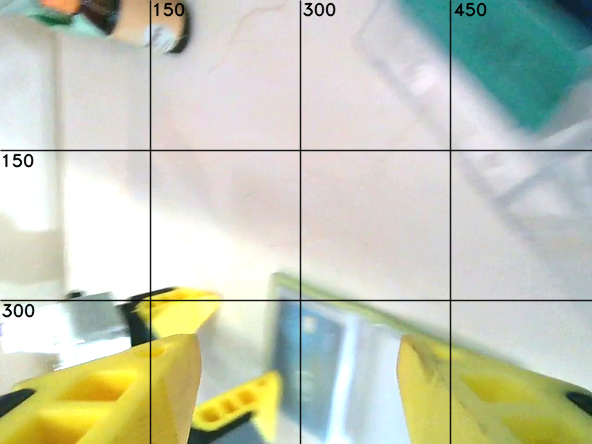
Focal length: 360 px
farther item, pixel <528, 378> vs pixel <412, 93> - pixel <412, 93>
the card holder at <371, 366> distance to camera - 8.4 inches
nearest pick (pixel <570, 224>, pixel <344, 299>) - pixel <570, 224>
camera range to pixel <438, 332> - 7.5 inches
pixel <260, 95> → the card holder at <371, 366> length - 7.6 inches
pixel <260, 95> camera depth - 10.2 inches
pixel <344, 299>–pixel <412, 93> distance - 4.9 inches
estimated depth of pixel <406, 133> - 7.5 inches
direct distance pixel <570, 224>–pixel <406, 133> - 3.3 inches
